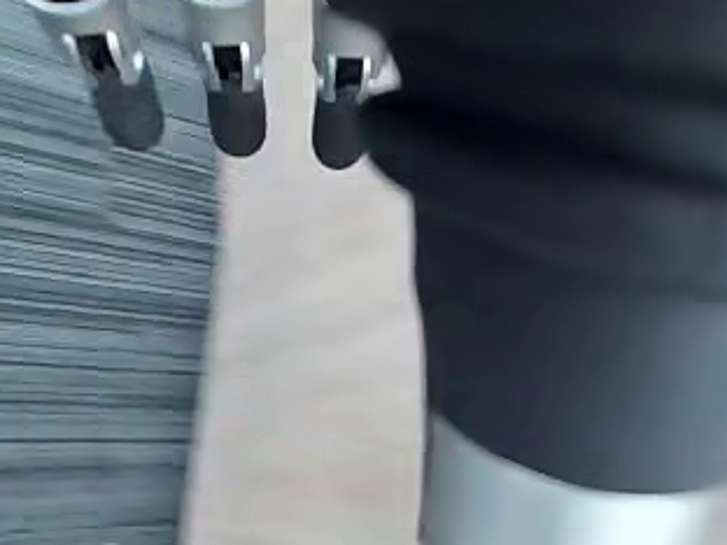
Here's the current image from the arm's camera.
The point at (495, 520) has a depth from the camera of 0.065 meters.
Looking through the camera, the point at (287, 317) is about 0.592 meters away.
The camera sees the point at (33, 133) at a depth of 0.629 meters.
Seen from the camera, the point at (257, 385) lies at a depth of 0.603 meters.
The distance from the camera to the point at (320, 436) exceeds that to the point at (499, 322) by 0.493 meters.
